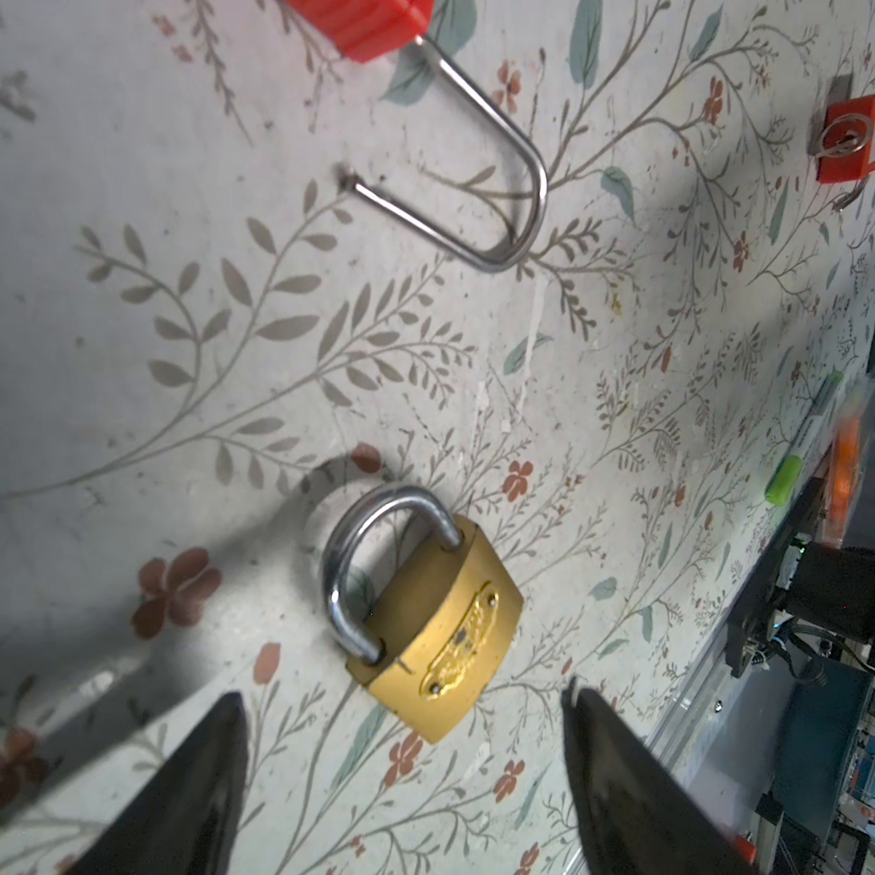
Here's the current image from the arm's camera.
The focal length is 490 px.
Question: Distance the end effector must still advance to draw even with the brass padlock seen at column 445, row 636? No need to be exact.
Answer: About 0.03 metres along the axis.

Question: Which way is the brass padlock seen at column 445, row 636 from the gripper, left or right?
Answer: Easy: right.

